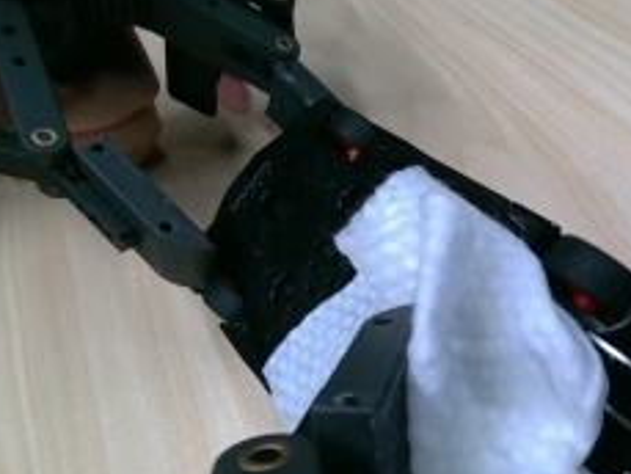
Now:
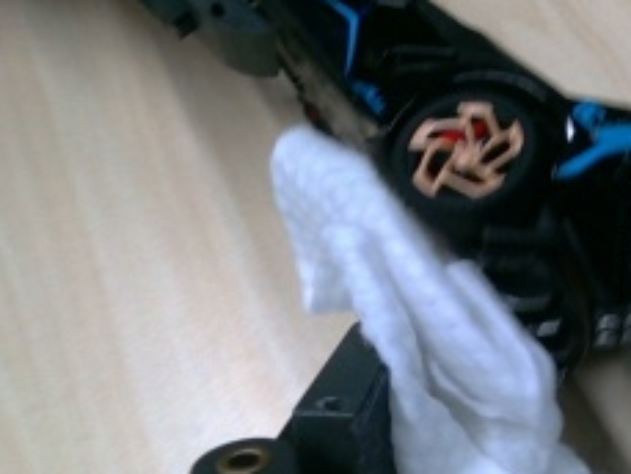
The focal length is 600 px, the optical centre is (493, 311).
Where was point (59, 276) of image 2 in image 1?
[68, 450]
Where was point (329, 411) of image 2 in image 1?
on the gripper
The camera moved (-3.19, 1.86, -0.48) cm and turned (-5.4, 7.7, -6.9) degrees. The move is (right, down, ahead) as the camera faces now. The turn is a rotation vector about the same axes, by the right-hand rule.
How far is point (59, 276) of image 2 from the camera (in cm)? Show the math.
In image 1: (68, 450)
Lens distortion: small
Without the rotation = (68, 450) rotated by (5.4, -7.7, 6.9) degrees = (-71, 342)
Disparity in x = -71 - 59 = -130 px
Pixels from centre = -71 - 493 = -564 px
Depth = (focal length * move right - pixels from centre * move ahead) / disparity = (600 * (-3.19) - (-564) * (-0.48)) / (-130) = (-1914 - 270.72) / (-130) = -2184.72 / (-130) = 16.8 cm
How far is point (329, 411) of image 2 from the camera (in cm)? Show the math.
In image 1: it moves with the camera, so can't triangulate
Depth ~ 6.8 cm
